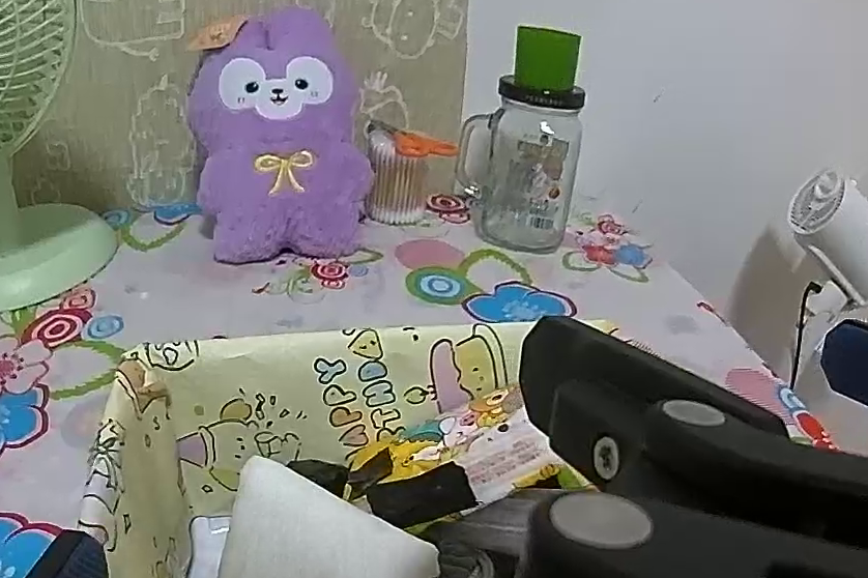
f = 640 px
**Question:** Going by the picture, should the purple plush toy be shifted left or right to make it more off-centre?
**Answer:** Left

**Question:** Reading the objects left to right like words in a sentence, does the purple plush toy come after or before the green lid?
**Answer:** Before

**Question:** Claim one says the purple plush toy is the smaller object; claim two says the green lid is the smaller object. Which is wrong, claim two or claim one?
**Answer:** Claim one

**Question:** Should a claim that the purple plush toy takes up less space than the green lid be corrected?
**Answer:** Yes

